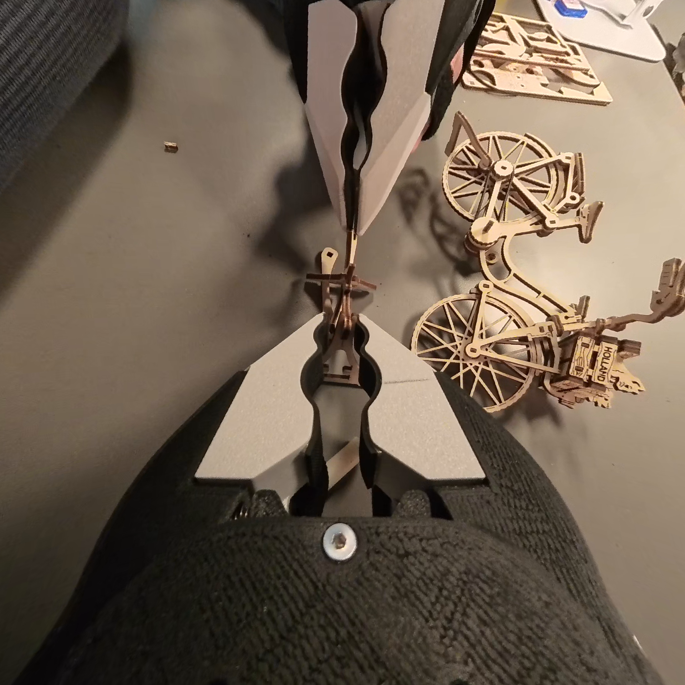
* **camera range to pixel x=655, y=639:** 138 millimeters.
* **how much farther pixel x=553, y=473 is than pixel x=48, y=463:** 40 millimeters.
* **depth reading for pixel x=311, y=168:** 190 millimeters.
